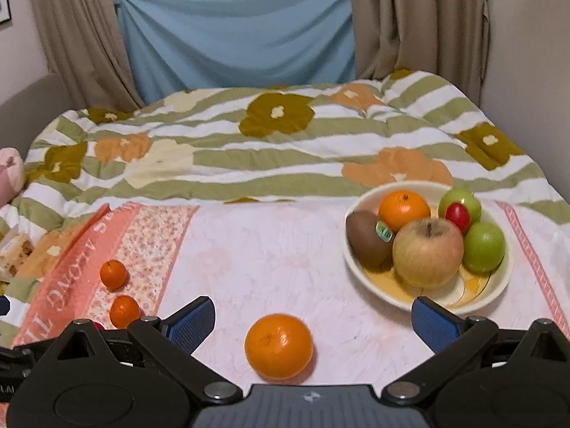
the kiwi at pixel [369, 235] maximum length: 6.6 cm
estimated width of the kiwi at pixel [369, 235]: 4.5 cm
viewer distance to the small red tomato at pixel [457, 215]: 30.7 cm
